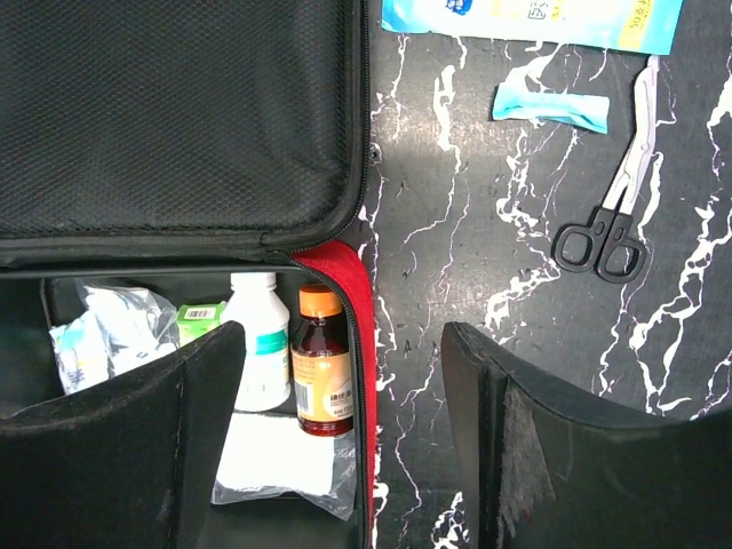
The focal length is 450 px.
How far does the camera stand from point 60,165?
237 millimetres

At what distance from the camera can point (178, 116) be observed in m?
0.237

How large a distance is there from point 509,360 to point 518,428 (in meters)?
0.027

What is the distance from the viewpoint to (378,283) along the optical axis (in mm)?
328

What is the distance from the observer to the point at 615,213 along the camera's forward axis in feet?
0.988

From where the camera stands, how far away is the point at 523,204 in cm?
30.8

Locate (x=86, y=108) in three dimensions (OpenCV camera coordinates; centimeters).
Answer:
(-15.2, -9.2, 24.0)

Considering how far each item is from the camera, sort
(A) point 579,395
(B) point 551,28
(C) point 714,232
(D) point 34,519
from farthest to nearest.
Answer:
(C) point 714,232 → (B) point 551,28 → (A) point 579,395 → (D) point 34,519

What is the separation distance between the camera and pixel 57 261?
0.251m

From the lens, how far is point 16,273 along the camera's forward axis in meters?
0.251

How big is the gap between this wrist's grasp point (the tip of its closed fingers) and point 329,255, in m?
0.133

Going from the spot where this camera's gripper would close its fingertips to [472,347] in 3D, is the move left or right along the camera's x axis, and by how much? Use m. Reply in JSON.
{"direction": "right", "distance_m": 0.035}

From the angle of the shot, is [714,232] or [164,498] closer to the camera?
[164,498]

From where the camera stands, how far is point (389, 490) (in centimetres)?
37.5

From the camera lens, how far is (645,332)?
0.327 metres

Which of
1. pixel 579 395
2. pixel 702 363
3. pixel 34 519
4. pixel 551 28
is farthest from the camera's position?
pixel 702 363

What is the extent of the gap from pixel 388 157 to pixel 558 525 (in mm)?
266

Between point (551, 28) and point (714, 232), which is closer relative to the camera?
point (551, 28)

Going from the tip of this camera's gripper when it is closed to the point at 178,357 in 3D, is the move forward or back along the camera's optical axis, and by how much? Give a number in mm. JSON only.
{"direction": "back", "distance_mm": 43}

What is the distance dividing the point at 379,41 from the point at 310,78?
0.253 feet

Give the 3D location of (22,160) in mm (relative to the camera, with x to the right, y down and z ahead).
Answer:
(-185, -63, 239)

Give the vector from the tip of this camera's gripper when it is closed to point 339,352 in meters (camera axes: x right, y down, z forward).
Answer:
(-0.010, 0.031, 0.144)

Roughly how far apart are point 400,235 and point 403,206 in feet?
0.066

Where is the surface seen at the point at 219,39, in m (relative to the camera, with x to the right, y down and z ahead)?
(-0.080, -0.130, 0.242)

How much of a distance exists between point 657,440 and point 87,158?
0.274 m

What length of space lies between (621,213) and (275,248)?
0.231 meters
